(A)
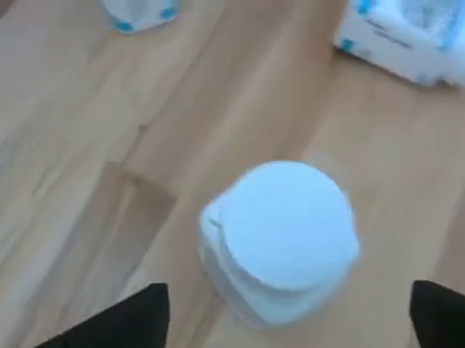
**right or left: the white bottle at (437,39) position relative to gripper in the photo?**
right

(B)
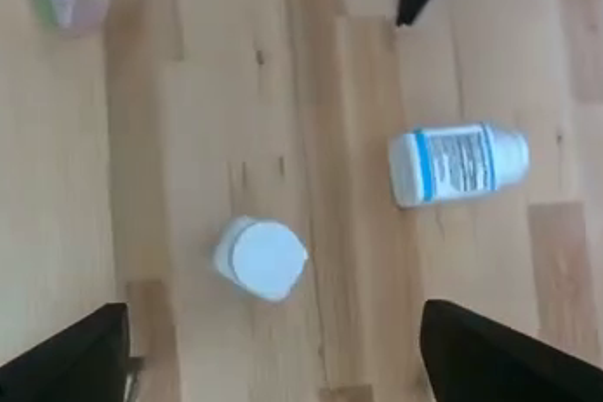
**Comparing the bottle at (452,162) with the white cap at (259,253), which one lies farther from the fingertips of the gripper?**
bottle

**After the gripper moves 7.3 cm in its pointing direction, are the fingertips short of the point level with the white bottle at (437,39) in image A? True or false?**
True

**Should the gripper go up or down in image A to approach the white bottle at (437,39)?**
up

